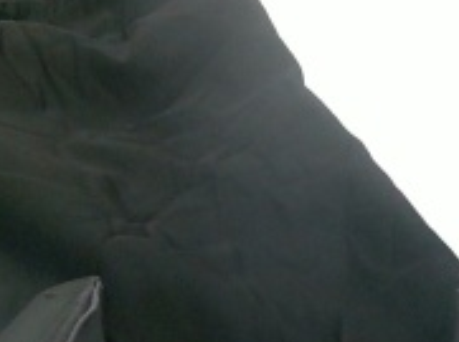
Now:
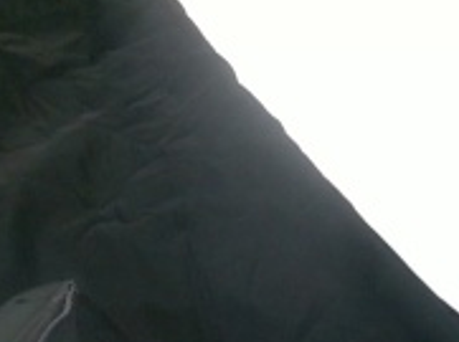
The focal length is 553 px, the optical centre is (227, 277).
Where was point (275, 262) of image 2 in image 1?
[331, 279]
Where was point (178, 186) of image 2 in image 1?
[218, 178]
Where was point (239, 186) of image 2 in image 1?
[290, 182]
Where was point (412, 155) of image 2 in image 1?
out of view
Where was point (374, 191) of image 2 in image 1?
[449, 195]
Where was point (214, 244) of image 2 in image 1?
[259, 252]
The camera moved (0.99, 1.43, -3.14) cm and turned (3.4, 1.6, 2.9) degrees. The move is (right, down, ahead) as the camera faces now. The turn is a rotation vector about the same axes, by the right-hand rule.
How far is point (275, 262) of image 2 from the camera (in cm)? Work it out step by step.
Match in image 1: (331, 279)
Lens distortion: small
Without the rotation = (331, 279) rotated by (-3.4, -1.6, -2.9) degrees = (316, 307)
Shift in y = 307 − 262 = 45 px
Pixels from centre = 307 − 277 = 30 px
Depth = (focal length × move down − pixels from centre × move ahead) / shift = (553 × 1.43 − 30 × (-3.14)) / 45 = (790.79 − (-94.2)) / 45 = 884.99 / 45 = 19.7 cm
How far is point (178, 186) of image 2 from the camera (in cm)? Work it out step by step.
Match in image 1: (218, 178)
Lens distortion: small
Without the rotation = (218, 178) rotated by (-3.4, -1.6, -2.9) degrees = (199, 212)
Shift in y = 212 − 186 = 26 px
Pixels from centre = 212 − 277 = -65 px
Depth = (focal length × move down − pixels from centre × move ahead) / shift = (553 × 1.43 − (-65) × (-3.14)) / 26 = (790.79 − 204.1) / 26 = 586.69 / 26 = 22.6 cm
